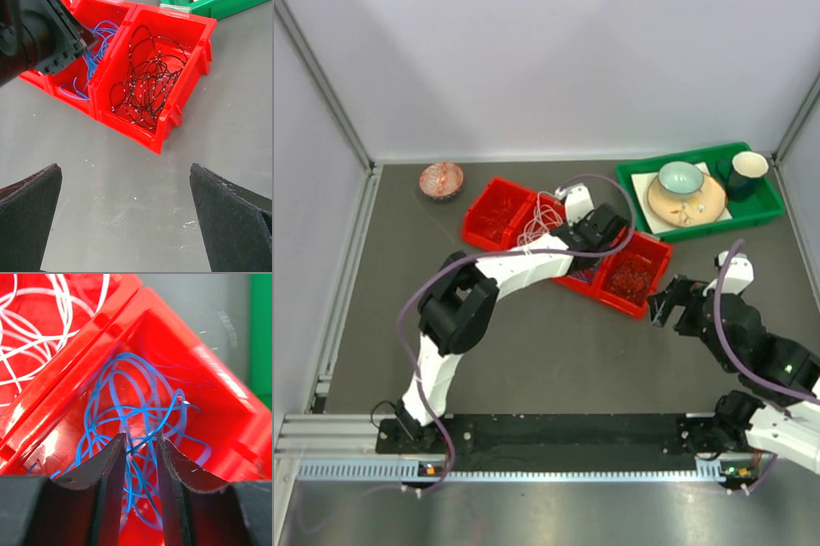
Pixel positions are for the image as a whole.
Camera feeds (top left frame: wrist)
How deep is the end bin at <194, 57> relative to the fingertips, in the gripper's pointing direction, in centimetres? 17
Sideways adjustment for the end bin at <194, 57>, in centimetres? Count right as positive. 8
